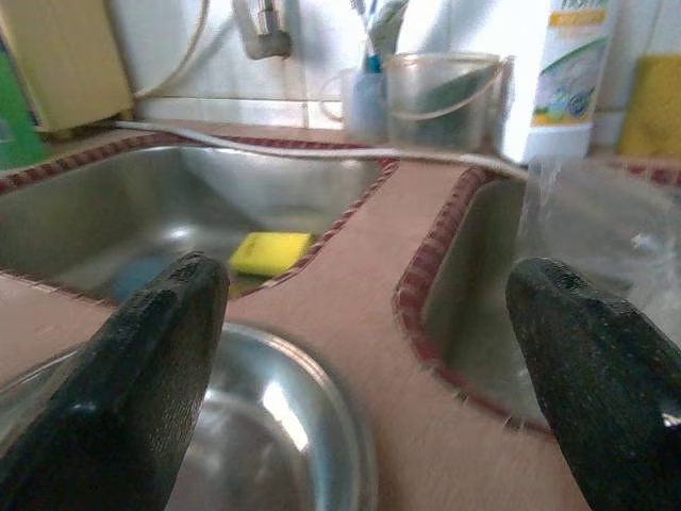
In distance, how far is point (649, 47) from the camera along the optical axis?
403 millimetres

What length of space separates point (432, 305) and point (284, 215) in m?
0.344

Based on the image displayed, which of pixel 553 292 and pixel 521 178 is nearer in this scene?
pixel 553 292

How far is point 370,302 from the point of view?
23.4cm

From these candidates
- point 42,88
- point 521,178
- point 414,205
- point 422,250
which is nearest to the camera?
point 422,250

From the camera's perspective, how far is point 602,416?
67 millimetres

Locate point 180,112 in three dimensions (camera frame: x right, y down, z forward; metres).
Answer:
(-0.255, -0.217, 0.675)

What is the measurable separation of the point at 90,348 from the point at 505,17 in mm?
499

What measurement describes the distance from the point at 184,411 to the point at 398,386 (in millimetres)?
119

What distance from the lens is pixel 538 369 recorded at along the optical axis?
8.6 centimetres

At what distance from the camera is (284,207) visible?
561 mm

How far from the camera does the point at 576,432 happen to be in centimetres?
7.3

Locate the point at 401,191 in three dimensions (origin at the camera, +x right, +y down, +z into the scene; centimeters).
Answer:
(5.3, -5.1, 37.4)

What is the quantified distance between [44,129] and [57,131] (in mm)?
25

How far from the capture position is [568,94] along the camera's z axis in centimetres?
37.4

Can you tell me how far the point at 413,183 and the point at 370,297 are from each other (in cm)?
18.0

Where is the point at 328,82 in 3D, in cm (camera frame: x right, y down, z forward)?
(-1.7, -21.6, 55.4)

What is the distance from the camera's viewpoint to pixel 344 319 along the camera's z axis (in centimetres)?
22.2

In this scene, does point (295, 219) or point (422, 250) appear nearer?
point (422, 250)

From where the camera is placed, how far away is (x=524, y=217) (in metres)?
0.402

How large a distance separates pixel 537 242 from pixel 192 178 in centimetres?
45.6

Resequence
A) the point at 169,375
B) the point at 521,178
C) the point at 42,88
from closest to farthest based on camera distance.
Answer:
the point at 169,375
the point at 521,178
the point at 42,88

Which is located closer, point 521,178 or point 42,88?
point 521,178
